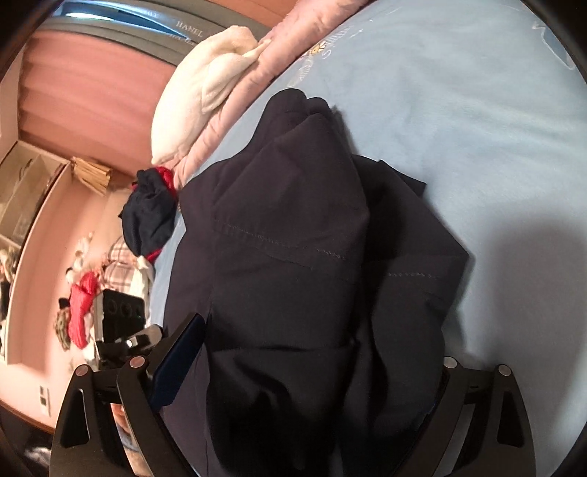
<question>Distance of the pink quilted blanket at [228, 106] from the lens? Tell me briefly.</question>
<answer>The distance from the camera to the pink quilted blanket at [228, 106] is 460 millimeters.</answer>
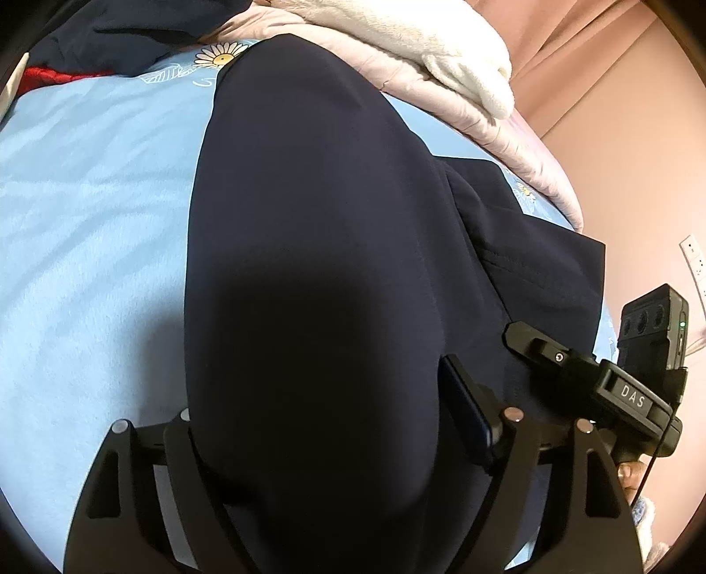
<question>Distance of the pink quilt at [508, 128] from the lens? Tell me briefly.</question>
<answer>The distance from the camera to the pink quilt at [508, 128] is 467 millimeters.</answer>
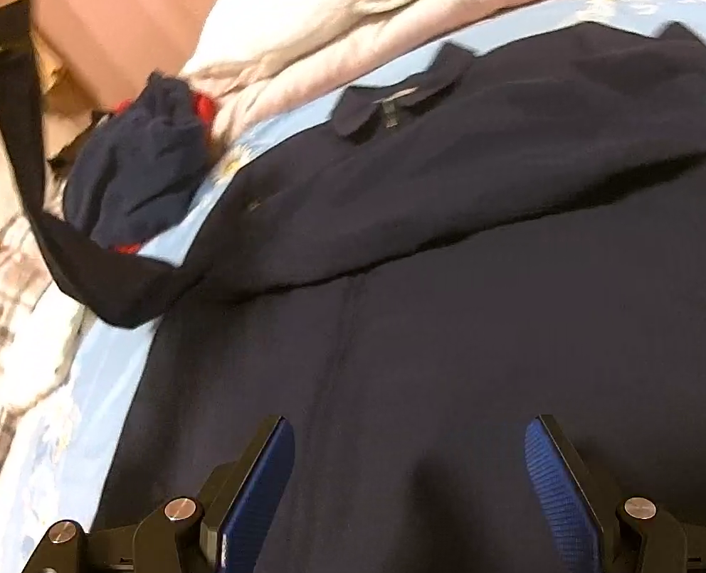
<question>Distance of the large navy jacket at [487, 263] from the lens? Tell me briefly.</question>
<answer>The distance from the camera to the large navy jacket at [487, 263] is 223 millimeters.</answer>
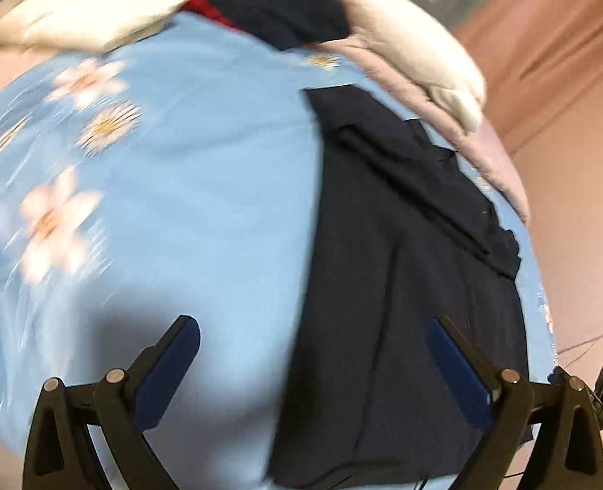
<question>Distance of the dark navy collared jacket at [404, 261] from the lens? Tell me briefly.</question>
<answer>The distance from the camera to the dark navy collared jacket at [404, 261] is 302 millimeters.</answer>
